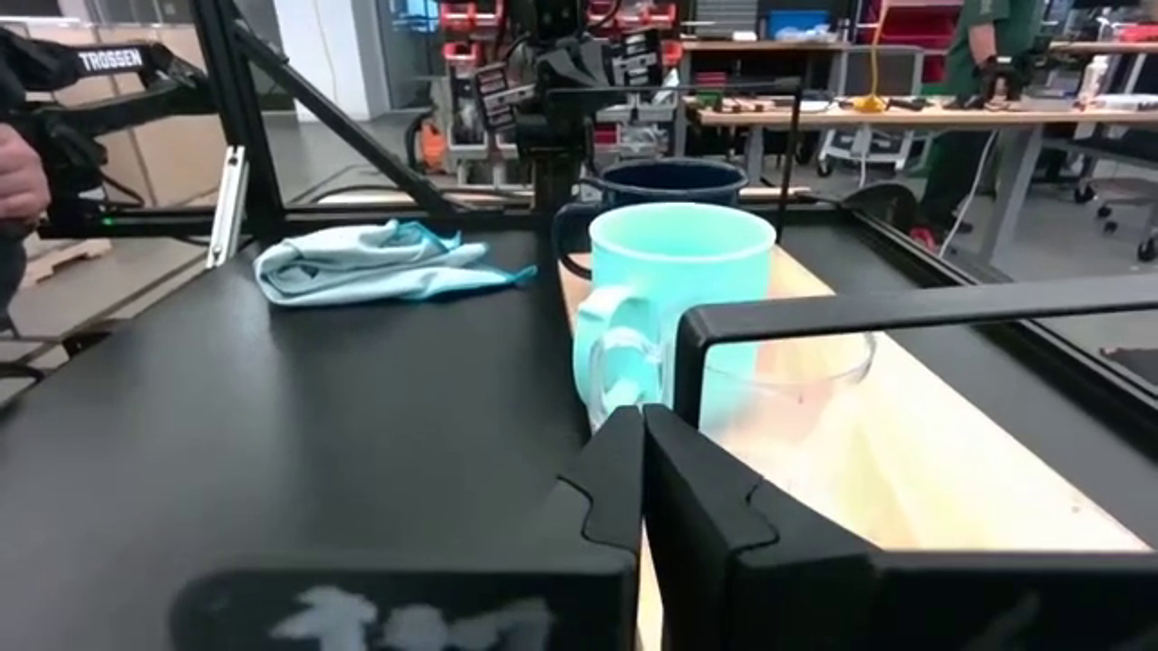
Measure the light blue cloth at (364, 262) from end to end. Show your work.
Actual size: about 20.7 cm
Edge pixels: (256, 270), (483, 255)
Size in pixels = sqrt((483 - 256)^2 + (270 - 255)^2) = 227 px
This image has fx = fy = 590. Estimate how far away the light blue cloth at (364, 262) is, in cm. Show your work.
Distance from the camera = focal length * actual size / size in pixels = 590 * 20.7 / 227 = 53.8 cm
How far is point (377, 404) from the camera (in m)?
0.391
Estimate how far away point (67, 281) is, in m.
2.914
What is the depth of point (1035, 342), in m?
0.439
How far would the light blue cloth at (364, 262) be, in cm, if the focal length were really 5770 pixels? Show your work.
Distance from the camera = focal length * actual size / size in pixels = 5770 * 20.7 / 227 = 526.2 cm
